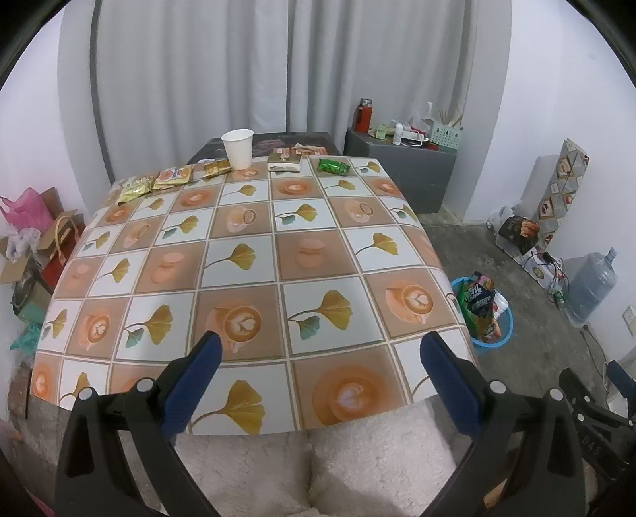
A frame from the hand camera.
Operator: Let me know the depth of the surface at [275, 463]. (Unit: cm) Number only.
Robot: 16.9
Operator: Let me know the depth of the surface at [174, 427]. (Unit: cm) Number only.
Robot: 5.6
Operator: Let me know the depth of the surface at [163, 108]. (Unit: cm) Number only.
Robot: 83.9
